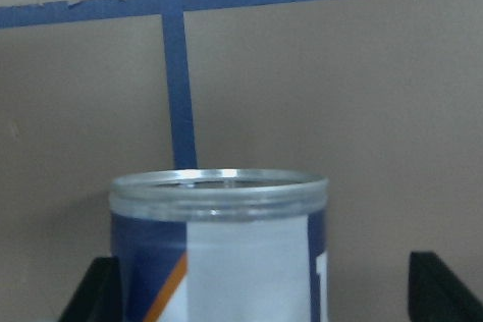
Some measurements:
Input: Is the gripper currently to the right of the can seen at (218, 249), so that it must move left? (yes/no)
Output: yes
